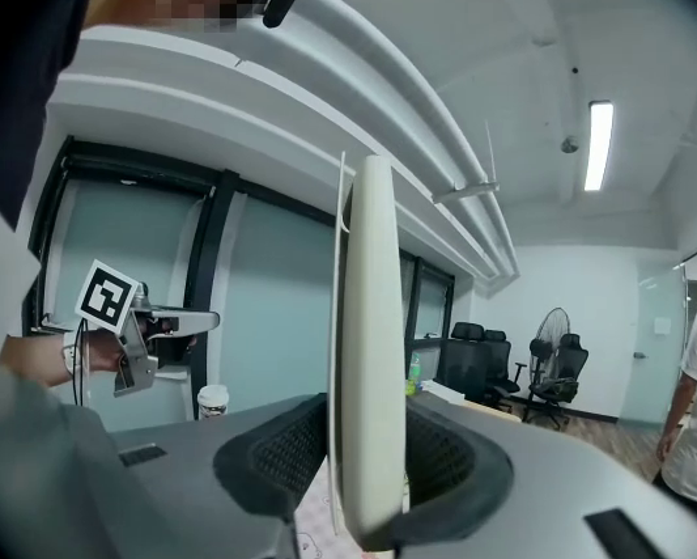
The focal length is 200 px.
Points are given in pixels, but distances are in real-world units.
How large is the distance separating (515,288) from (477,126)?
233.1 centimetres

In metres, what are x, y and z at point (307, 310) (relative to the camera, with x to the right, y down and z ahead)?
(-0.258, 0.196, 1.235)

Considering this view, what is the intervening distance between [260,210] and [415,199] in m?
0.98

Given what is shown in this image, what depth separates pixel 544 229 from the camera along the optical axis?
219.0 centimetres

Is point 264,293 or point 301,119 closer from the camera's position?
point 301,119

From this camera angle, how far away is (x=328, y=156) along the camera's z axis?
93.3cm

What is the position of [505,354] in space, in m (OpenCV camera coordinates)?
(2.171, 1.012, 2.131)

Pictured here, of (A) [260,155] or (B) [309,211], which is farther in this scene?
(B) [309,211]

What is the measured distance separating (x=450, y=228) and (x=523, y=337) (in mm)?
2182

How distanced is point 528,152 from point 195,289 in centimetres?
330.2

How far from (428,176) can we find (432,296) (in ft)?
4.90

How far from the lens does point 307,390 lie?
120.8 cm

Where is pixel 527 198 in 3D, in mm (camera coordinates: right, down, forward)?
(2783, -1368, 2321)

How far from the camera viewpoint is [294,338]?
1175mm

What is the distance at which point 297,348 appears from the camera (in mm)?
1183

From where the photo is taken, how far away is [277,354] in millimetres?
1104

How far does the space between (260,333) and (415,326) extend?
134.6 centimetres

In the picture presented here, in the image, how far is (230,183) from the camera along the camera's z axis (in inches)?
33.52

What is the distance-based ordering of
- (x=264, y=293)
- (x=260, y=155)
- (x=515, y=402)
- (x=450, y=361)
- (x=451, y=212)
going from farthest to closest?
(x=515, y=402) → (x=450, y=361) → (x=451, y=212) → (x=264, y=293) → (x=260, y=155)

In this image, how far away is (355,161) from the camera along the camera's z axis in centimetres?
100.9

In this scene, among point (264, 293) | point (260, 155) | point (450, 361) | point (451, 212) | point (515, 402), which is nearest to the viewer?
point (260, 155)

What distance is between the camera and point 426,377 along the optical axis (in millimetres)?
2147
